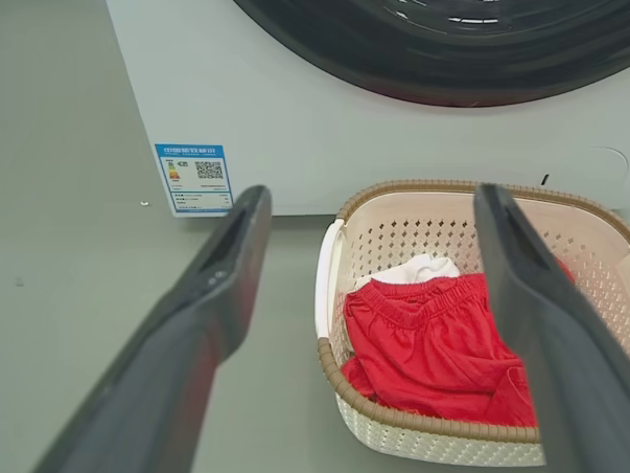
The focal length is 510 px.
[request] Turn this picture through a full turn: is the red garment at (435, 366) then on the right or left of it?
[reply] right
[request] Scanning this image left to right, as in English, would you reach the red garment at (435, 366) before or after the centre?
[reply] after
